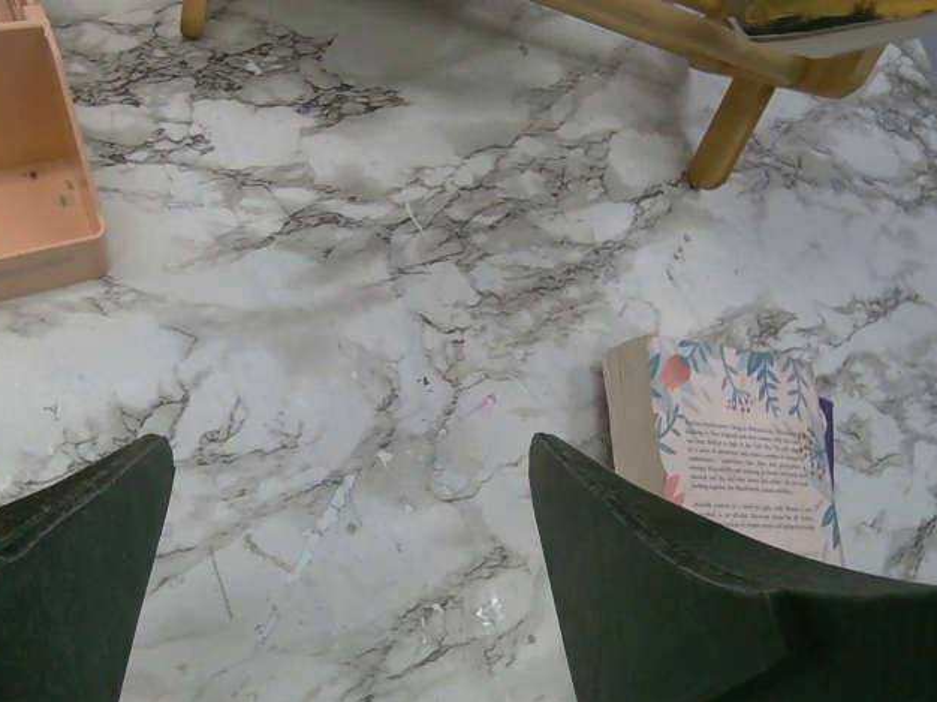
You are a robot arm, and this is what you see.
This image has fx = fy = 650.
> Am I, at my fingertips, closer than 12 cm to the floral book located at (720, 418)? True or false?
false
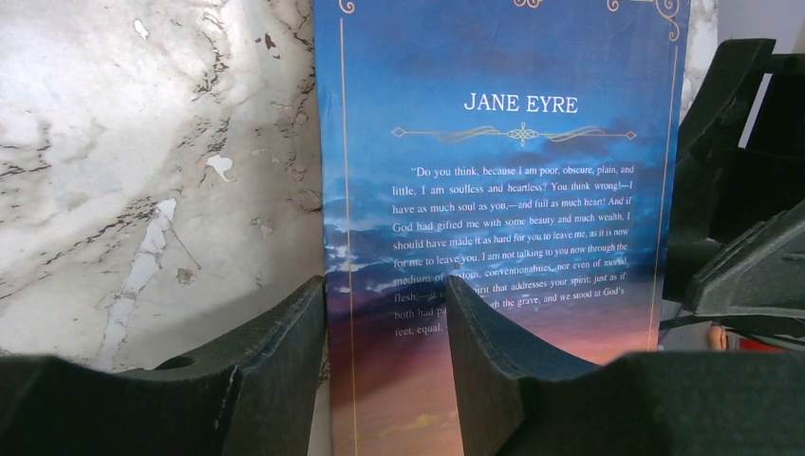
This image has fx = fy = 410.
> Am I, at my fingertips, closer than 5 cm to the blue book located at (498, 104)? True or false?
false
